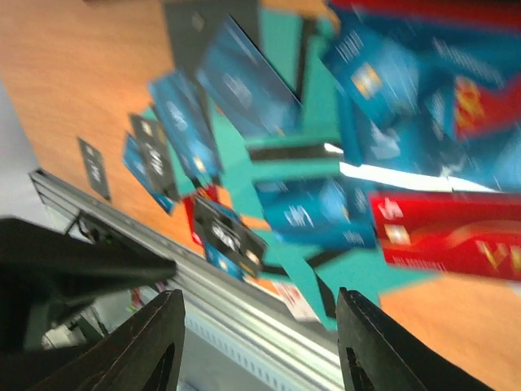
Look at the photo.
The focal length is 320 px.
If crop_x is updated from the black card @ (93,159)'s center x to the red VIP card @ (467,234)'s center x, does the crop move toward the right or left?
Right.
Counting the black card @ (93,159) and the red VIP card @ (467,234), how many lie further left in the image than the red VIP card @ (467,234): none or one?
One.
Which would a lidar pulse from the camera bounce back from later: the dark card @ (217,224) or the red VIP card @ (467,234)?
The dark card.
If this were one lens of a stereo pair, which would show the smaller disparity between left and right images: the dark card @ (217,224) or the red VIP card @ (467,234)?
The dark card.
